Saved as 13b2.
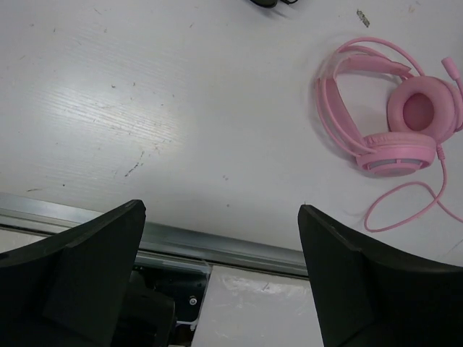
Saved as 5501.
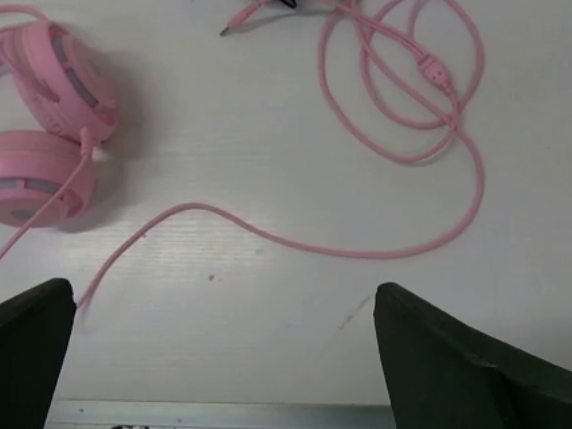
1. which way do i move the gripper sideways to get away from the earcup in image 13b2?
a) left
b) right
a
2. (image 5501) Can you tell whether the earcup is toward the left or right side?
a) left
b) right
a
